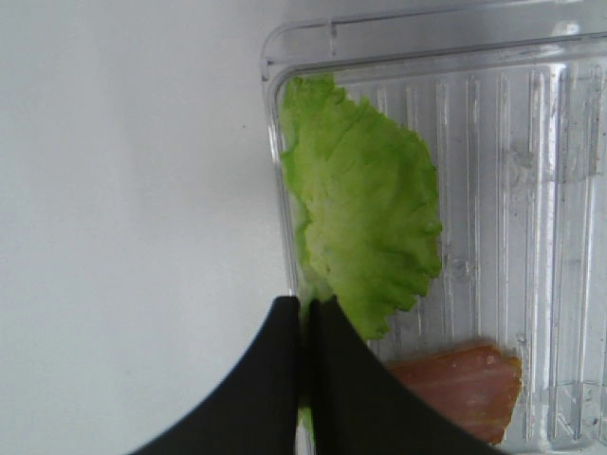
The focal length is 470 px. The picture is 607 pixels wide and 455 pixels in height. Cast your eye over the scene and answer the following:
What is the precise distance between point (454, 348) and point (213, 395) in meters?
0.15

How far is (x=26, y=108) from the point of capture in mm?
180

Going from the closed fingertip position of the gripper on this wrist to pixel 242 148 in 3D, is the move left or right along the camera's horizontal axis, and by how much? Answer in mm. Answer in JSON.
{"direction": "left", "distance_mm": 23}

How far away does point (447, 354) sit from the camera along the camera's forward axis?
201 mm

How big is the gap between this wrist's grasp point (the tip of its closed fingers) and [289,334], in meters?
0.03

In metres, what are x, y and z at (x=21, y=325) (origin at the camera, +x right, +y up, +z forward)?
(-0.121, -0.051, 0.203)

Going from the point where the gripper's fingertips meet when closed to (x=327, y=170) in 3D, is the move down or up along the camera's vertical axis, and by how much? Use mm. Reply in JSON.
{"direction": "up", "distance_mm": 44}

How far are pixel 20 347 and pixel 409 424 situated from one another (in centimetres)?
19.9

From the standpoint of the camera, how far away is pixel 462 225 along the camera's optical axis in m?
0.19

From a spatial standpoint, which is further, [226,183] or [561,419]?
[561,419]

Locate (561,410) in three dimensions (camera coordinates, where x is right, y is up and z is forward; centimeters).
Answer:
(11.5, -9.0, 20.9)

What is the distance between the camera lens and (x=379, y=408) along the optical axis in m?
0.07

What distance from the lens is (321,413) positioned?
88 millimetres

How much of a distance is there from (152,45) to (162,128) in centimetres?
3.0

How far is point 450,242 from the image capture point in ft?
0.63

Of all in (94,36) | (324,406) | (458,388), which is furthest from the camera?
(458,388)

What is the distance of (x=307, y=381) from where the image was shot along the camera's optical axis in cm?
11.2

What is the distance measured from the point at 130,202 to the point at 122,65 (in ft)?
0.17

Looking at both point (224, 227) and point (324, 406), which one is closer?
point (324, 406)

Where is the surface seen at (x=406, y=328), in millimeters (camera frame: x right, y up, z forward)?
(45, -52, 201)

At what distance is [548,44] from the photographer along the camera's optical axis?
6.76 inches

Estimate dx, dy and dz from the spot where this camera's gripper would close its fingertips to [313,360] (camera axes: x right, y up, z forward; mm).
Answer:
(3, -1, -20)

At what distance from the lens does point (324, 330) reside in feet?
0.32

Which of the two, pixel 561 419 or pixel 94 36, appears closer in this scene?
pixel 94 36

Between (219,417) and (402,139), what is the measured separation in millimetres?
130

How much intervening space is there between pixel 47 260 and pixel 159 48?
0.10 m

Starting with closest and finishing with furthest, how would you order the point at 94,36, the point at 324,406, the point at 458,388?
the point at 324,406, the point at 94,36, the point at 458,388
